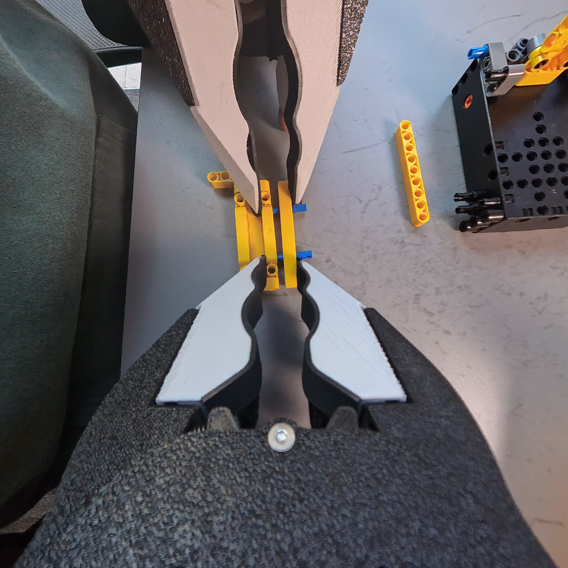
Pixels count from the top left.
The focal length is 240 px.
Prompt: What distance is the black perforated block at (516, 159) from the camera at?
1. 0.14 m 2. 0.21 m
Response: 1.

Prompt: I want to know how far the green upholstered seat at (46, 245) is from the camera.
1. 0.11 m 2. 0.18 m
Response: 1.

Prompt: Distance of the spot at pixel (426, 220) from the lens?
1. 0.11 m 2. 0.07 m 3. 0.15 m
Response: 3.

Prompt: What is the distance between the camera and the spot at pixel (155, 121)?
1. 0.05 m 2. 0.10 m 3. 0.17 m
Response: 3.

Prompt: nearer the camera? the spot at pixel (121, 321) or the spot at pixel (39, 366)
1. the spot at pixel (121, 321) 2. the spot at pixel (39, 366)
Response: 2.

